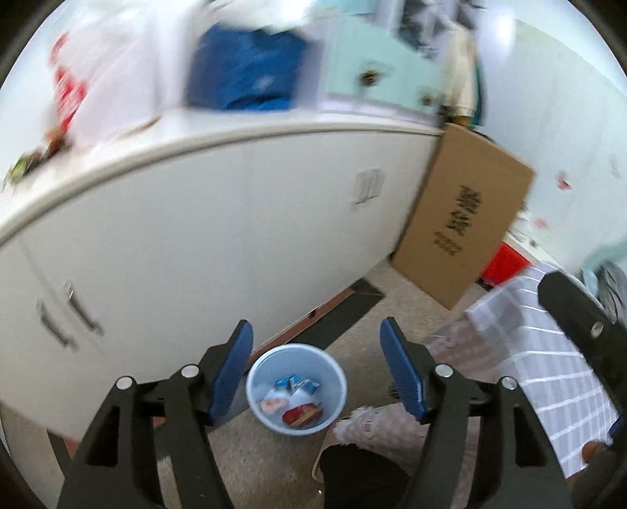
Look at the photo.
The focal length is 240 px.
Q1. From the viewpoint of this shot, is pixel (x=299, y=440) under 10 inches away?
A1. No.

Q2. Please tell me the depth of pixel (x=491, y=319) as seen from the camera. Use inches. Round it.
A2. 10 inches.

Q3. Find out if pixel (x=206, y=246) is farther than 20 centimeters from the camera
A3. Yes.

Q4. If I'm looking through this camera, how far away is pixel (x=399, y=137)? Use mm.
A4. 633 millimeters.

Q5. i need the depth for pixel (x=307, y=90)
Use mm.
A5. 493 millimeters.

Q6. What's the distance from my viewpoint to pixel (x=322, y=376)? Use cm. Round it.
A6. 65 centimeters.

